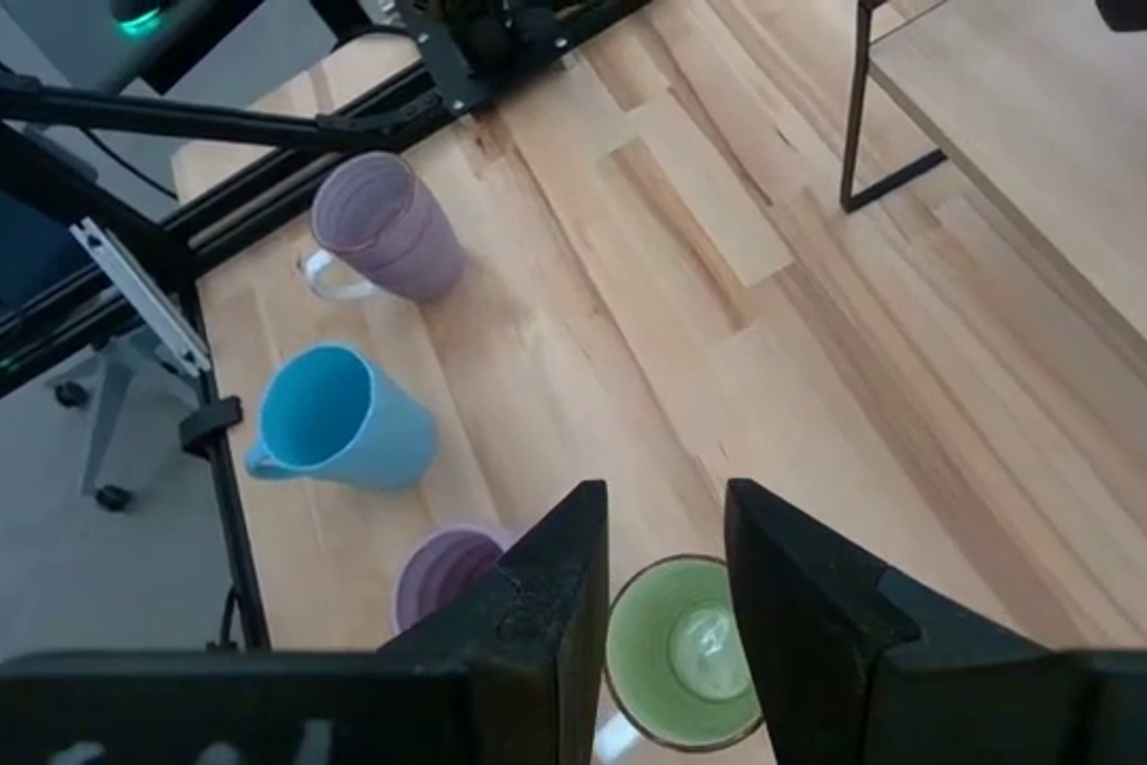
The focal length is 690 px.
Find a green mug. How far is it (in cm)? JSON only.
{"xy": [678, 672], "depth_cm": 41.2}
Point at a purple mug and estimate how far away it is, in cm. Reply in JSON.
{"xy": [381, 222], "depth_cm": 51.7}
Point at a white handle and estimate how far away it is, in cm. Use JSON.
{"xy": [355, 290], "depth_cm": 56.0}
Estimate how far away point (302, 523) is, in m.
0.533
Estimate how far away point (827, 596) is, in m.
0.068
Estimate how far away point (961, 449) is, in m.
0.422
